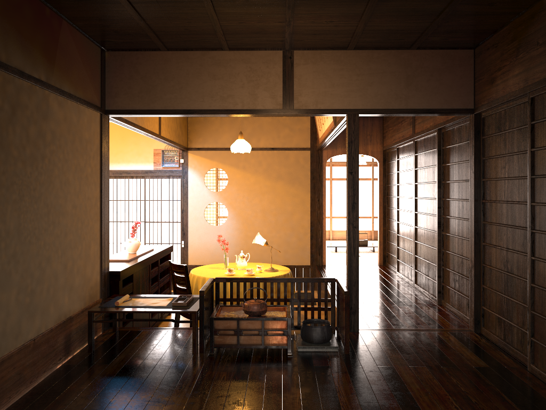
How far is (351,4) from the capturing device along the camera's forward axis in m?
3.32

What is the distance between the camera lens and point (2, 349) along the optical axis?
2797 millimetres

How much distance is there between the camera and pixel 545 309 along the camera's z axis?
321 centimetres

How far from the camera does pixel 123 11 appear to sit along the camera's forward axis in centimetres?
346

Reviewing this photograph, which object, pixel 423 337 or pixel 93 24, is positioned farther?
pixel 423 337

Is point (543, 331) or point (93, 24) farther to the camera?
point (93, 24)

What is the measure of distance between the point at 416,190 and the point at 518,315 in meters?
2.79

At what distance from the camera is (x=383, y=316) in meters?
4.87

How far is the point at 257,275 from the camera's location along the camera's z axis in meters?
5.85

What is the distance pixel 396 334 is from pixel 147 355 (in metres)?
2.17

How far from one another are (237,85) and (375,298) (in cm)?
307

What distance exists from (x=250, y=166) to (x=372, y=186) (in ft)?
16.8

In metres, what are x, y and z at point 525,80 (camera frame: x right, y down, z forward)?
(1.84, -0.81, 3.44)

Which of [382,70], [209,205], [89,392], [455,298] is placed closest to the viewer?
[89,392]

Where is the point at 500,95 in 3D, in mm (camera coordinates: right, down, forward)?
(1844, -773, 3834)

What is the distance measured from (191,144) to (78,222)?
4.56m

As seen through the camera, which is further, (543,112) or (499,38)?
(499,38)

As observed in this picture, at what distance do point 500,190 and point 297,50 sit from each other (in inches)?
85.0

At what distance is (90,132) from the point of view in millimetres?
4099

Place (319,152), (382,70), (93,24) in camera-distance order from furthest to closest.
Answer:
(319,152) > (382,70) > (93,24)

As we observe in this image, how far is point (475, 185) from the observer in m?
4.33

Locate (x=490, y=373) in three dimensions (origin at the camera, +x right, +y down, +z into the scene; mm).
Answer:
(1538, 1291, 3346)

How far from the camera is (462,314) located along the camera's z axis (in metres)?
4.76
